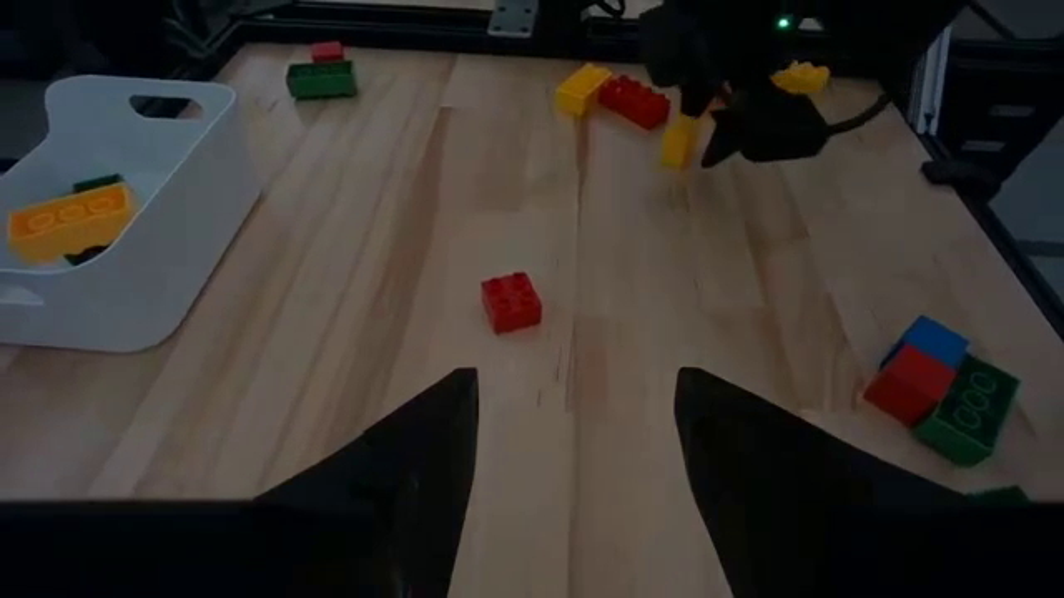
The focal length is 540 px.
(1) The small red plastic block at pixel column 507, row 296 width (centimetres)? Number only.
Solution: 3
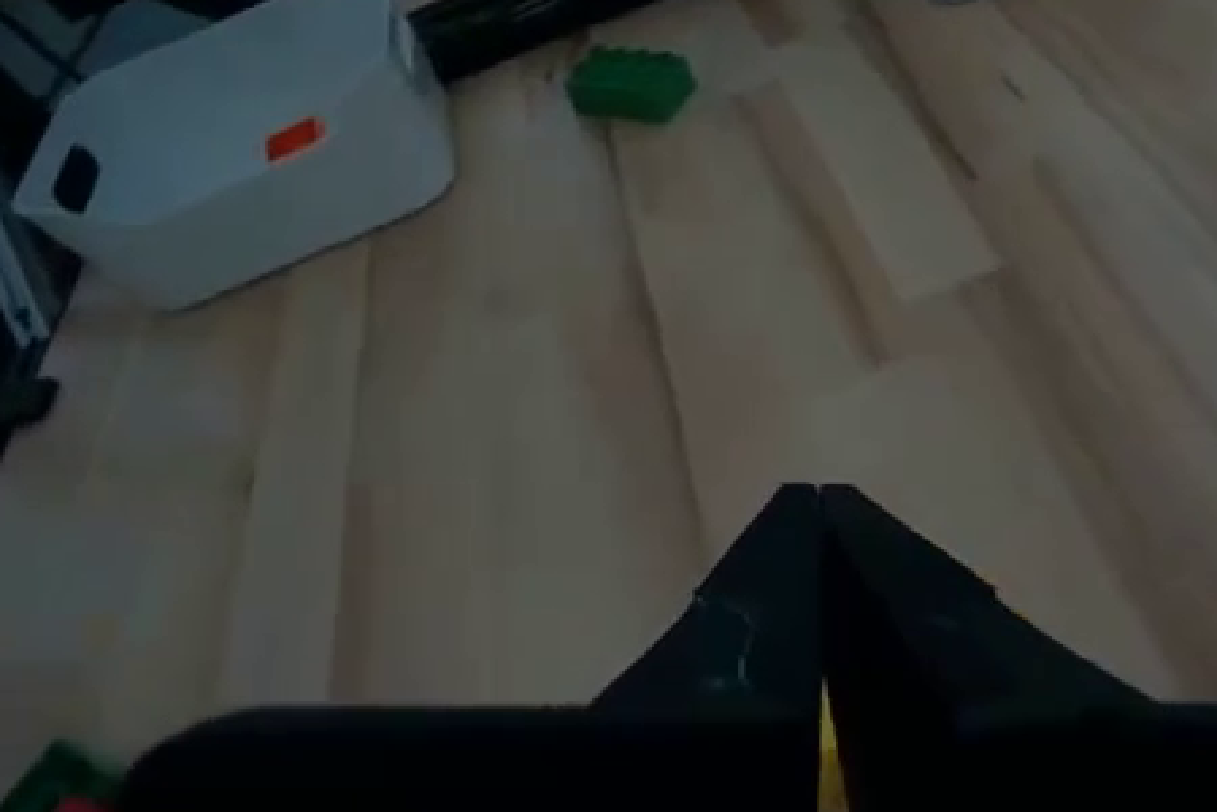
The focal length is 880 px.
(2) The green block at pixel column 631, row 82 width (centimetres)? Number only.
Solution: 4
